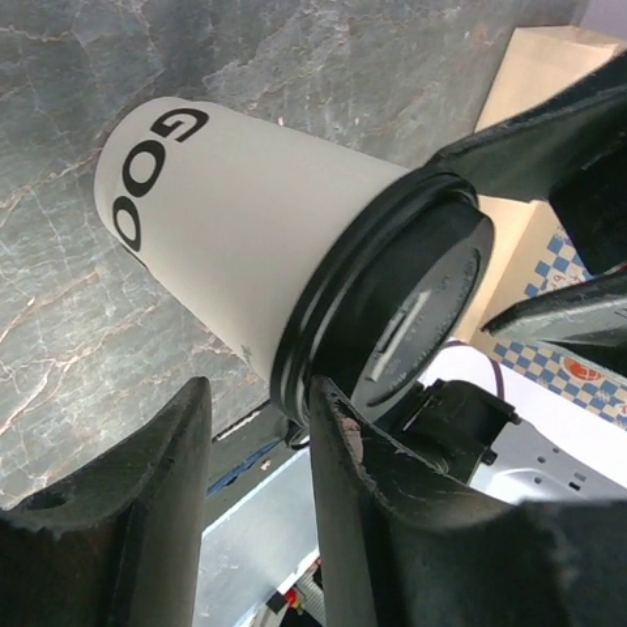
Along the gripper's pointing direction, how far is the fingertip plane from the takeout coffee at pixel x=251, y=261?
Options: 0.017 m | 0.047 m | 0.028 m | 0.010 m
0.028 m
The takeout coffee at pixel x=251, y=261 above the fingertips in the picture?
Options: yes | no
yes
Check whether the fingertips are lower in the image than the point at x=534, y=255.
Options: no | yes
yes
